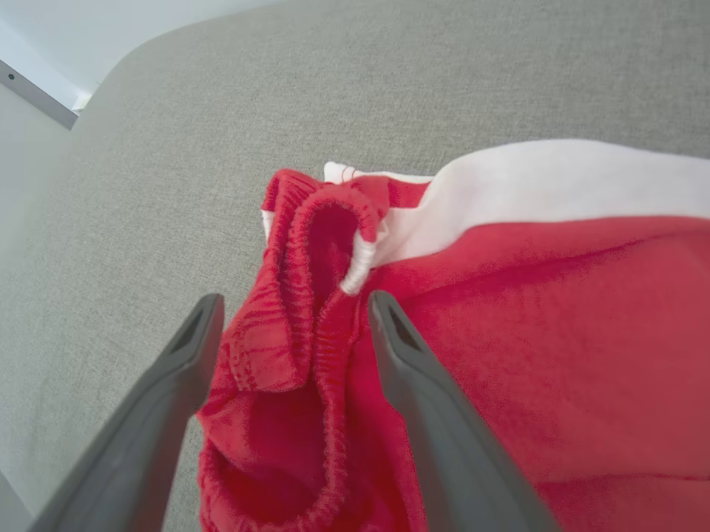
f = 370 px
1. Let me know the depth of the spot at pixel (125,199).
28.9 cm
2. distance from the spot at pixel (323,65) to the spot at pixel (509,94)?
12.6 cm
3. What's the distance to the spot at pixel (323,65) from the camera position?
24.6 cm
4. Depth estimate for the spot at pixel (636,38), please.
16.6 cm
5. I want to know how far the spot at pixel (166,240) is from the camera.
23.8 cm
